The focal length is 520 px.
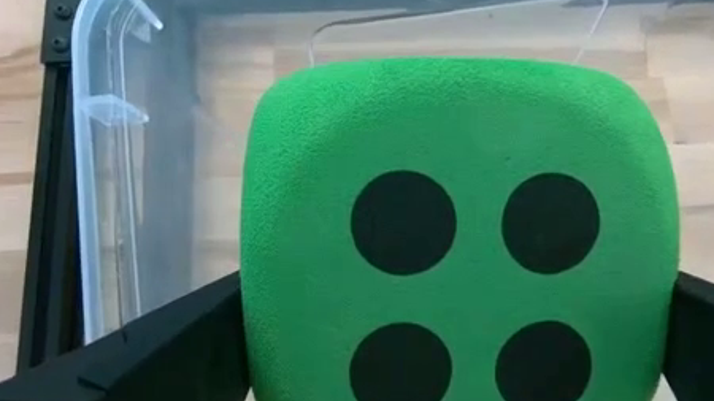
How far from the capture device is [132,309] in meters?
0.15

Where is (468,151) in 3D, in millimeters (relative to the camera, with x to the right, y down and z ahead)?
(18, -8, 83)

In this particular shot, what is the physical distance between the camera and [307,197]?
0.277ft

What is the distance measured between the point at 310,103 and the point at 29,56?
30.3cm

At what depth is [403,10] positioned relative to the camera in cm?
31.6

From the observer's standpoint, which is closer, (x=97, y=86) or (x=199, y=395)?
(x=199, y=395)

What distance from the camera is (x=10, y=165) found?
305 mm

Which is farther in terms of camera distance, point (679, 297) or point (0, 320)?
point (0, 320)

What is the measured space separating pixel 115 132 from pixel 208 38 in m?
0.18

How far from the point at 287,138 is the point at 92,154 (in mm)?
93

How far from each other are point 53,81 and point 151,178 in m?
0.07

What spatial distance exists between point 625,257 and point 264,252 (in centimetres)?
6.1

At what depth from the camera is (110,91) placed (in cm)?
15.5

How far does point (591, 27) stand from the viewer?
0.31m

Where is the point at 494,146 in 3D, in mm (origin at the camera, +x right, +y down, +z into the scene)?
(23, -9, 82)

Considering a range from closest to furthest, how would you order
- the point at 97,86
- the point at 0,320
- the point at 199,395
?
the point at 199,395 < the point at 97,86 < the point at 0,320

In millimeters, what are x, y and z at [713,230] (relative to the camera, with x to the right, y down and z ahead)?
(208, 18, 279)

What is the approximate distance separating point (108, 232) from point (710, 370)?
14.6cm

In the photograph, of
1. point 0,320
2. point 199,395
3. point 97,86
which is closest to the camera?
point 199,395

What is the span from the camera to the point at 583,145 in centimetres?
8.1

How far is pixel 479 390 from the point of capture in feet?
0.28

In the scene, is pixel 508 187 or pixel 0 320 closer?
pixel 508 187

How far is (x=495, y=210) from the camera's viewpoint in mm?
83
